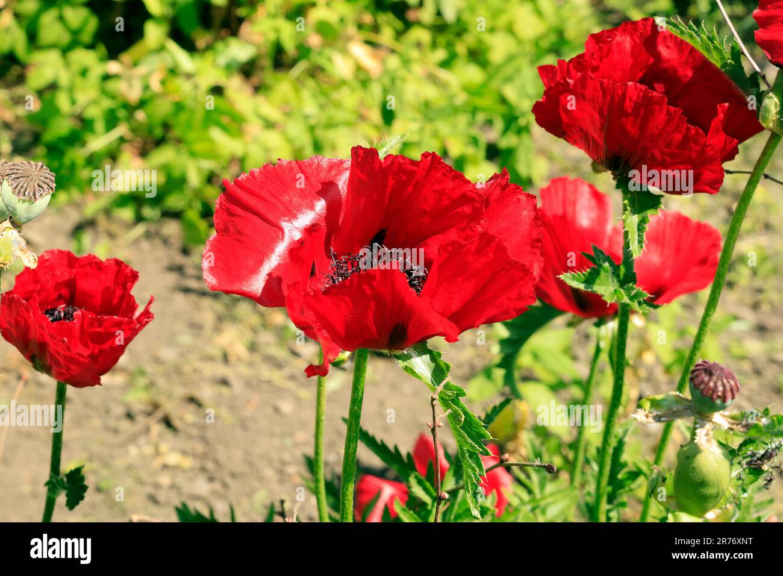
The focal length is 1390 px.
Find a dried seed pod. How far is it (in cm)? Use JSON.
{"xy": [712, 386], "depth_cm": 55.2}
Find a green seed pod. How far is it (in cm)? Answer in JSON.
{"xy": [701, 476], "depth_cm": 56.7}
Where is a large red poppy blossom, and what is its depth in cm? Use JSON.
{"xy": [380, 212], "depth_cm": 54.5}
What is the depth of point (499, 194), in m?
0.54
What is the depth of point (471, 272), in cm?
50.7
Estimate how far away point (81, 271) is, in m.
0.61
